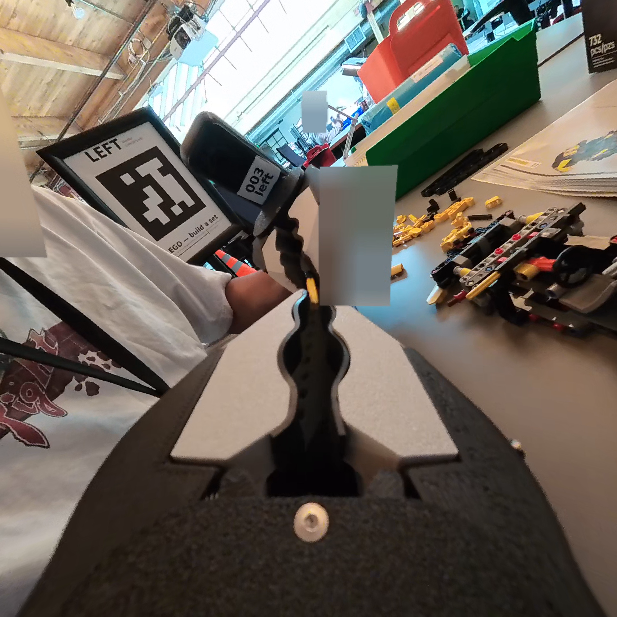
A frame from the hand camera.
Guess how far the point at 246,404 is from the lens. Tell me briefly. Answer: Estimated at 7.5 cm.
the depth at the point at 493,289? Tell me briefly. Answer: Depth: 18.5 cm.
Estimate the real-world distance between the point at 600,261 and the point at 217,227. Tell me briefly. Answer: Around 70.6 cm, point to point.
